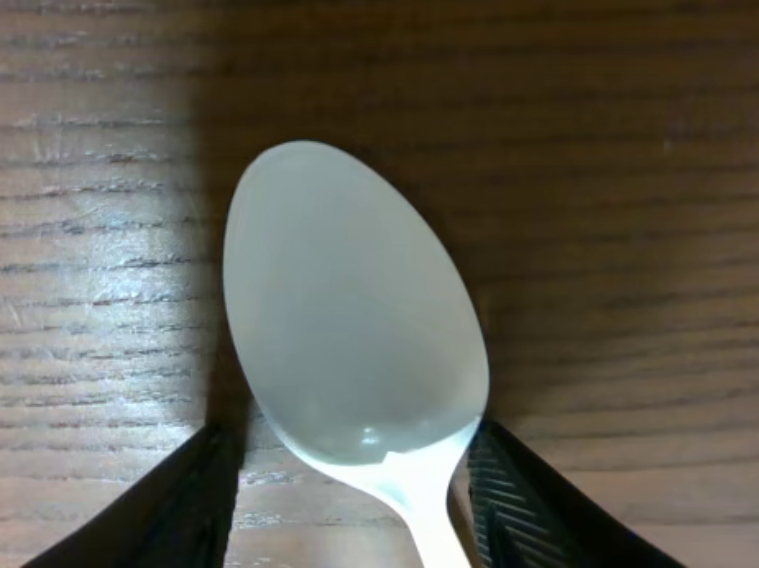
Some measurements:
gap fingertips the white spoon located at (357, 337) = 2.8 centimetres.
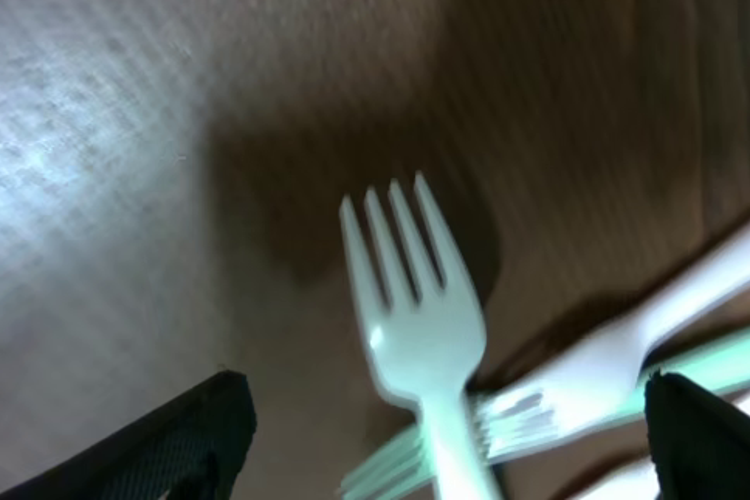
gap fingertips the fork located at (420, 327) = 1.8 centimetres.
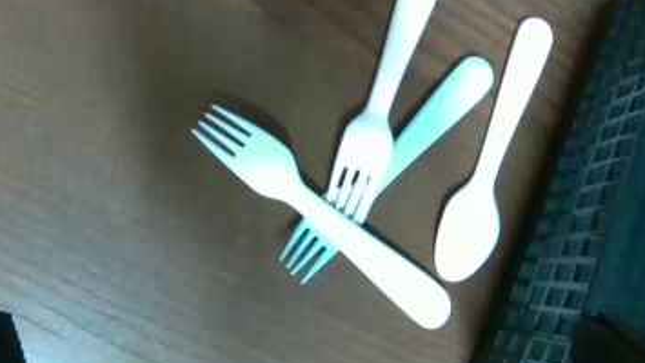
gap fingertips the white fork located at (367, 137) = 20.9 centimetres.
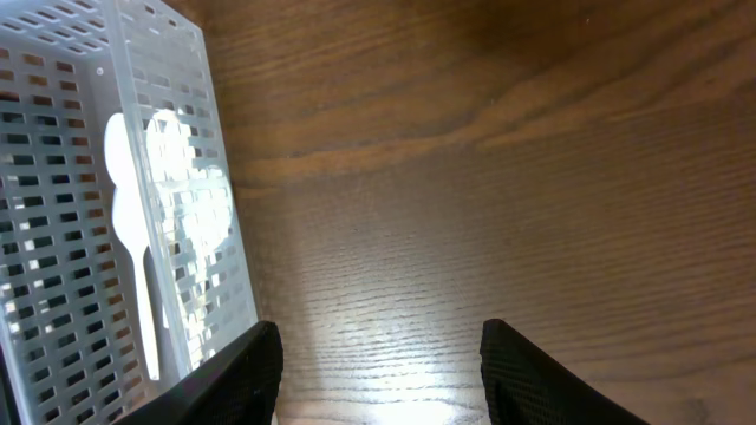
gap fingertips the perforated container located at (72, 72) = 32.1 centimetres.
